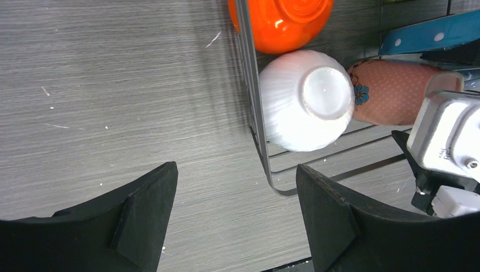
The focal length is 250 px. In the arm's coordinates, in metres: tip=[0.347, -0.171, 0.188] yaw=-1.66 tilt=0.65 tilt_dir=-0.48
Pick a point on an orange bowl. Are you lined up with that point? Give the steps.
Orange bowl: at (288, 21)
Spot straight below the gripper: (198, 115)
Offset right in the picture ≈ 0.074 m
Offset up in the picture ≈ 0.099 m
Picture right, in the arm's axes = (cos(yaw), sin(yaw)) = (cos(-1.66), sin(-1.66)) = (-0.089, -0.996)
Picture up, in the arm's axes = (-sin(yaw), cos(yaw)) = (0.996, -0.089)
Move = offset right × picture right + offset up × picture up = 0.074 × (-0.089, -0.996) + 0.099 × (0.996, -0.089) = (0.092, -0.083) m
Goal = tip + move = (0.347, -0.171) + (0.092, -0.083) = (0.439, -0.254) m
Length of the move = √(0.092² + (-0.083)²) = 0.124 m
Lined up (within 0.02 m)? 0.124 ≥ 0.02, so no
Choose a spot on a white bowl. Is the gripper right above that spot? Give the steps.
White bowl: at (305, 83)
Spot straight below the gripper: (198, 115)
Offset right in the picture ≈ 0.088 m
Offset up in the picture ≈ 0.044 m
Picture right, in the arm's axes = (cos(yaw), sin(yaw)) = (cos(-1.66), sin(-1.66)) = (-0.089, -0.996)
Picture up, in the arm's axes = (-sin(yaw), cos(yaw)) = (0.996, -0.089)
Move = offset right × picture right + offset up × picture up = 0.088 × (-0.089, -0.996) + 0.044 × (0.996, -0.089) = (0.036, -0.092) m
Goal = tip + move = (0.347, -0.171) + (0.036, -0.092) = (0.383, -0.263) m
Length of the move = √(0.036² + (-0.092)²) = 0.099 m
Lined up (within 0.02 m)? 0.099 ≥ 0.02, so no
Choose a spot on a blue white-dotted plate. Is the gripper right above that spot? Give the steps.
Blue white-dotted plate: at (449, 31)
Spot straight below the gripper: (198, 115)
Offset right in the picture ≈ 0.218 m
Offset up in the picture ≈ 0.091 m
Picture right, in the arm's axes = (cos(yaw), sin(yaw)) = (cos(-1.66), sin(-1.66)) = (-0.089, -0.996)
Picture up, in the arm's axes = (-sin(yaw), cos(yaw)) = (0.996, -0.089)
Move = offset right × picture right + offset up × picture up = 0.218 × (-0.089, -0.996) + 0.091 × (0.996, -0.089) = (0.071, -0.225) m
Goal = tip + move = (0.347, -0.171) + (0.071, -0.225) = (0.418, -0.396) m
Length of the move = √(0.071² + (-0.225)²) = 0.236 m
Lined up (within 0.02 m)? 0.236 ≥ 0.02, so no
